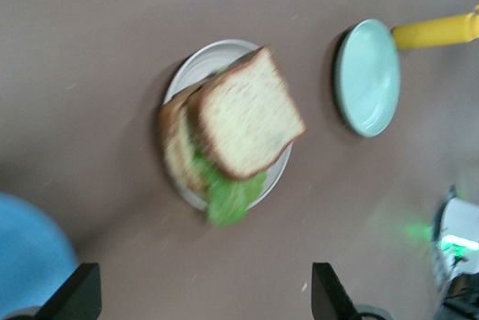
Estimate the vertical offset, in the tool frame, from the end-effector axis to the bread slice at (244,116). Shift 6.3 cm up to line up.
How much do the fingers need to go left or right to get in line with the bread slice at (244,116)? Around 2.4 cm to the right.
So is the blue plate at (2,257) left of the fingers, or right of them? That's left.
How far does the hand have to reach forward to get level with the blue plate at (2,257)? 11.1 cm more.
Along the approach direction, how far is the bread slice at (244,116) past the fingertips? The bread slice at (244,116): 20.8 cm.
